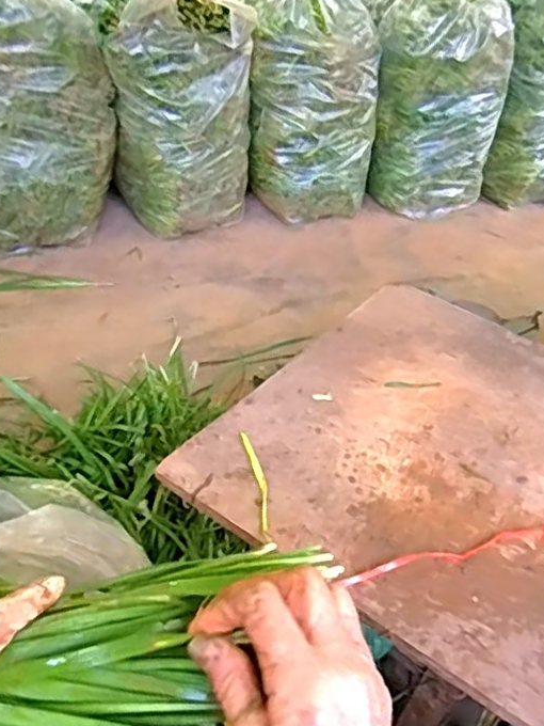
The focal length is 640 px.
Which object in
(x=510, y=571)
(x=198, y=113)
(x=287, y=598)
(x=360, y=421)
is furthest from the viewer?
(x=198, y=113)

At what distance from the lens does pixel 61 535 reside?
0.534 meters

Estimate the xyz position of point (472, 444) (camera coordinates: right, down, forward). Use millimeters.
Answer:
(188, 77, 592)

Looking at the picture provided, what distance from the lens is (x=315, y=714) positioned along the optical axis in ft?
0.847

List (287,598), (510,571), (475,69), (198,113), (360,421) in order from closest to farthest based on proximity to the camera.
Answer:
(287,598) < (510,571) < (360,421) < (198,113) < (475,69)

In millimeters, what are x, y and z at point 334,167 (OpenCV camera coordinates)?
(153, -474, 1560)

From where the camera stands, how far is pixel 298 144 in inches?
59.73

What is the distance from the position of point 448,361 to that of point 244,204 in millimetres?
1041

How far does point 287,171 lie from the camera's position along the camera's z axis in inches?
60.75

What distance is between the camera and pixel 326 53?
1.423 metres

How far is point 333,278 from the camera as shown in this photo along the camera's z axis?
1470 millimetres

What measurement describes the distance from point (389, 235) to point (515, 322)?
1.703 feet

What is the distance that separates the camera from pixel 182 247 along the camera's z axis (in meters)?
1.506

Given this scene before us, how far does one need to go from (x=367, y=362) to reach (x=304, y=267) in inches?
33.41

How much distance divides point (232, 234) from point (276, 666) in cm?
138.6

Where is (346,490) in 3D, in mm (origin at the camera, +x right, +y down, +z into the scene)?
(63, 108, 538)

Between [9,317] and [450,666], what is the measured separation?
3.568 feet

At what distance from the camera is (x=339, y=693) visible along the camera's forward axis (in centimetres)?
26.5

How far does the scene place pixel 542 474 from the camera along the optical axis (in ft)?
1.869

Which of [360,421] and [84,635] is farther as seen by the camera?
[360,421]

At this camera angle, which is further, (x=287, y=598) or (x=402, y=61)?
(x=402, y=61)

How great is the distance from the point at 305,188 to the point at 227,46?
0.364m

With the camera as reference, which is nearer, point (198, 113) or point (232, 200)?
point (198, 113)
